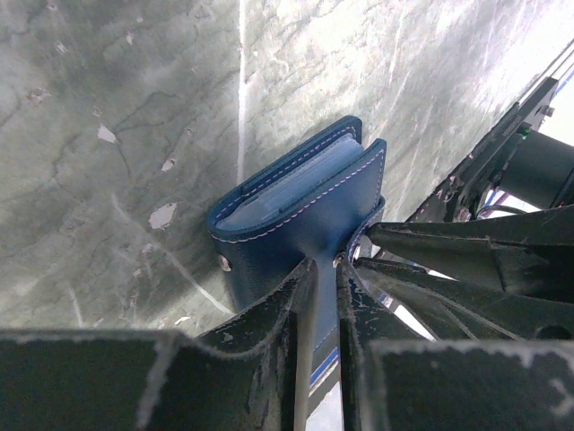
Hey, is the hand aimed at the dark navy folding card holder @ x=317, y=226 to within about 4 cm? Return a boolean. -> True
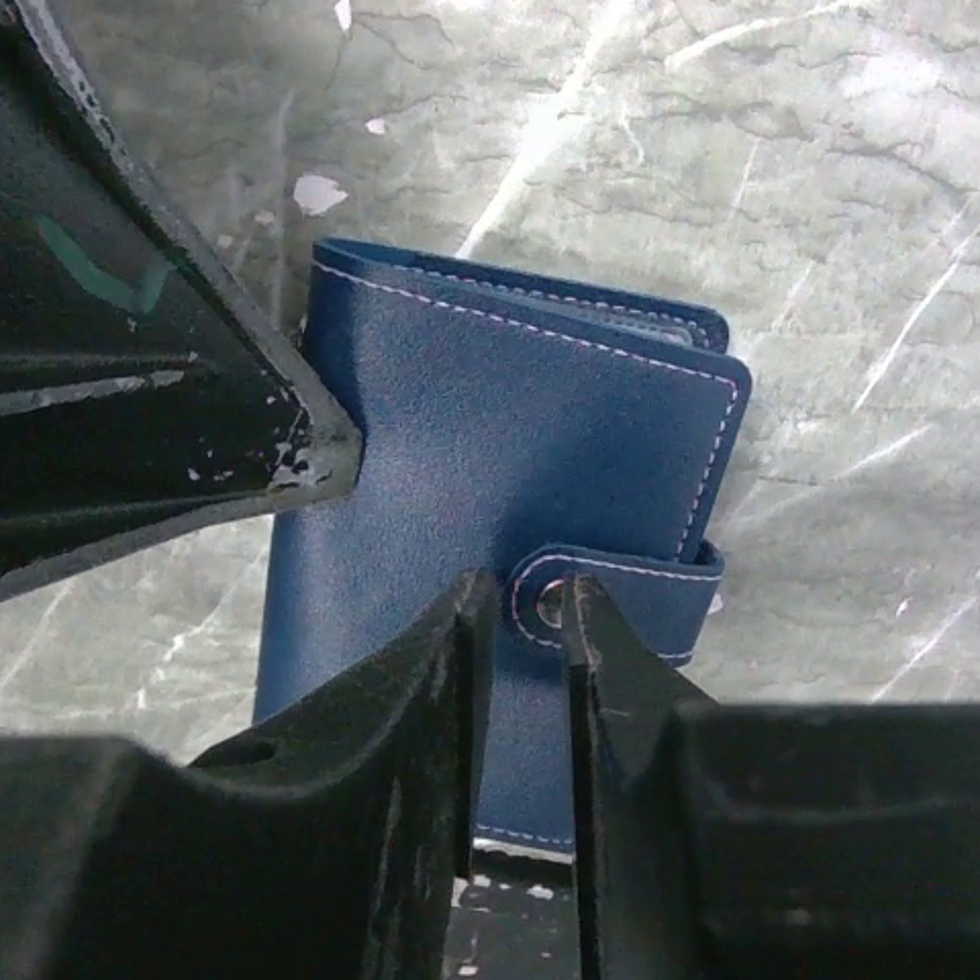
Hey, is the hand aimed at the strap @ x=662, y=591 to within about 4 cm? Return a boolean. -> True
